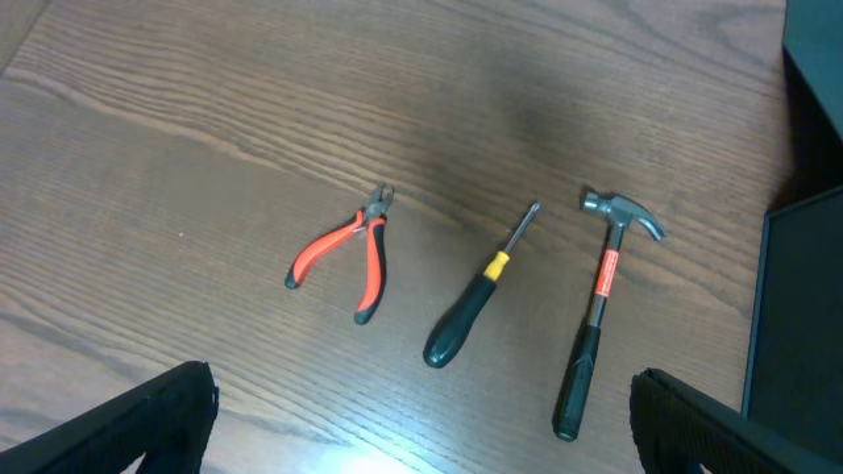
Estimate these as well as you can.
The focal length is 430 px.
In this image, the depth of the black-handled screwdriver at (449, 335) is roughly 12.3 in.
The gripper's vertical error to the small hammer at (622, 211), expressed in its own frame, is 2.2 in down.
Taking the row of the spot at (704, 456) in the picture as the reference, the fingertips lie above it.
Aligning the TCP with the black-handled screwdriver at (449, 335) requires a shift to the right.
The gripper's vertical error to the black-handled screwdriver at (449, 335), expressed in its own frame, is 5.1 in down.
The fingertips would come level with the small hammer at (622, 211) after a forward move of 9.3 in.
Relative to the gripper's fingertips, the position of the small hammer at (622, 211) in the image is higher.
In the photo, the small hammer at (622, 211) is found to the right of the gripper.
